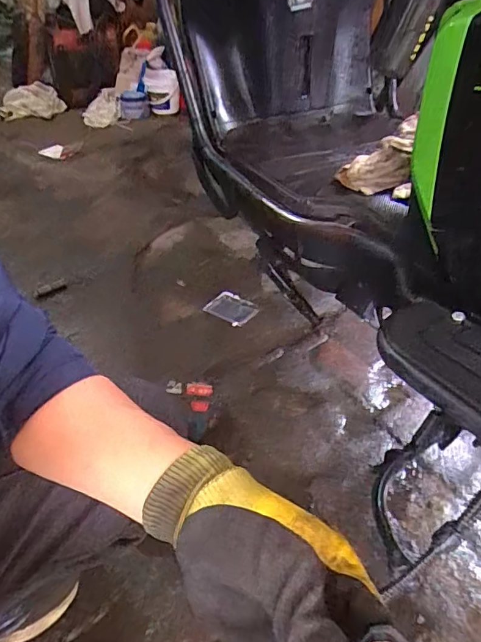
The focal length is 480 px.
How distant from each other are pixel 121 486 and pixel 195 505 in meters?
0.06

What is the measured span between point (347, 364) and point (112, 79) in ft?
6.12

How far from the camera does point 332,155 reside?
2.680 feet

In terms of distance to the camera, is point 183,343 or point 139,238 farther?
point 139,238

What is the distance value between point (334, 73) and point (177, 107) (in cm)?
123.9

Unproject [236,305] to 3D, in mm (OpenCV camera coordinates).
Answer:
(-10, -37, 1105)

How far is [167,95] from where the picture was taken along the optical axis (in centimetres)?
208.7

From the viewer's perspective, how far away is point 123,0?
84.36 inches

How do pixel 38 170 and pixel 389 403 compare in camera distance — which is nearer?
pixel 389 403

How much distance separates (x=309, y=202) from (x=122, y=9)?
81.21 inches

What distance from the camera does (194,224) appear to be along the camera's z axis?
135.4cm

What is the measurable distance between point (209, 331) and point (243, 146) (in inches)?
15.40

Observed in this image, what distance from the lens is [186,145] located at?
178.7cm

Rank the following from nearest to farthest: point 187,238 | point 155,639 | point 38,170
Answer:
point 155,639 → point 187,238 → point 38,170

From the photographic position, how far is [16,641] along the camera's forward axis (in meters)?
0.59

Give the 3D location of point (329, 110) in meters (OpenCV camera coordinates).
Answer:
(0.188, -0.444, 0.995)

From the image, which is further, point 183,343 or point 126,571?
point 183,343

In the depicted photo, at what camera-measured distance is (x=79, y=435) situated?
340mm

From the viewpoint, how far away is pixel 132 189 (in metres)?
1.58

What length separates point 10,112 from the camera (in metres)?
2.08

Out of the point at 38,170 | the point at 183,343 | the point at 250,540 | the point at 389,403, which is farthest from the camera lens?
the point at 38,170

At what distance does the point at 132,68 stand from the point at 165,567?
2.27 metres

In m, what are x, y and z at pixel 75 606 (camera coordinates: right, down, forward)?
(-0.215, 0.371, 0.625)
